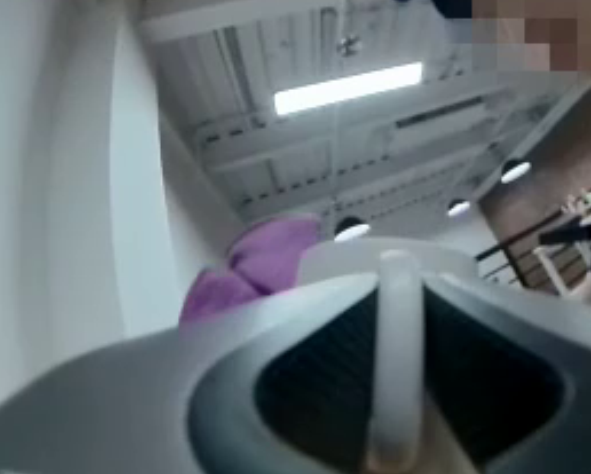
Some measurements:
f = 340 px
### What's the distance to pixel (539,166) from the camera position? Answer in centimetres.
455.2 centimetres.

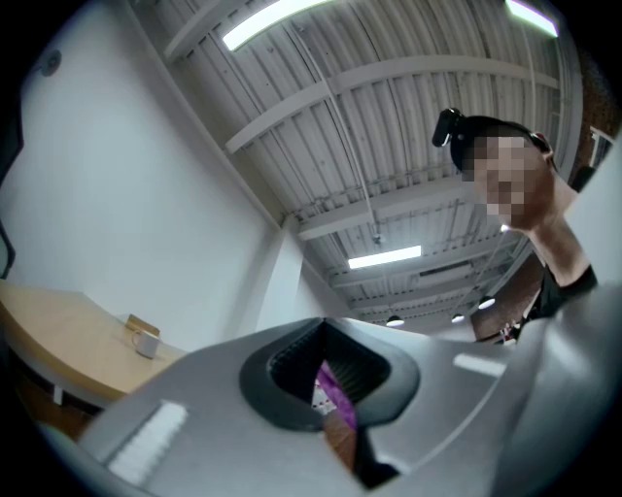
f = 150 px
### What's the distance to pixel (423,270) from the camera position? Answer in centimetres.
286.4 centimetres.

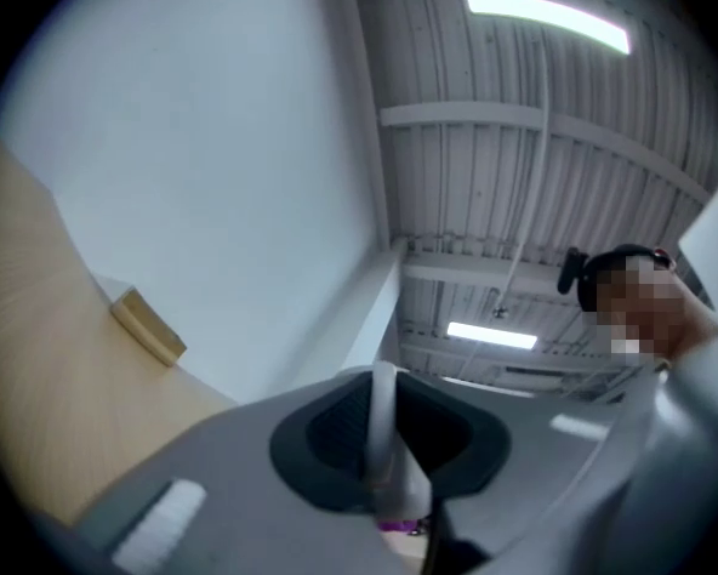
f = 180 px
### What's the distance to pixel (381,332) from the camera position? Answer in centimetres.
169.5 centimetres.

